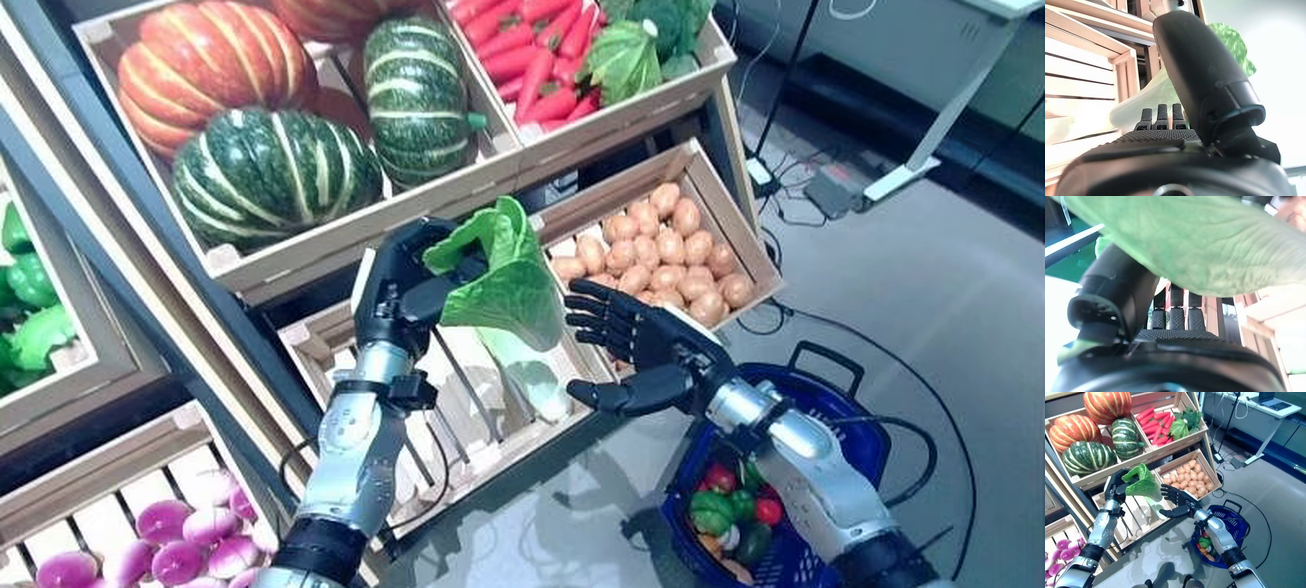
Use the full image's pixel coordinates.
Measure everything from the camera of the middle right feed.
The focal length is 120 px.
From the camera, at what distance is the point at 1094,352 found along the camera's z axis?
50 millimetres

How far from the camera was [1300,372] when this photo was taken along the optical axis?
30.0cm

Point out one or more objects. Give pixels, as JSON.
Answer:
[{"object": "leaf", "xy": [1208, 240]}]
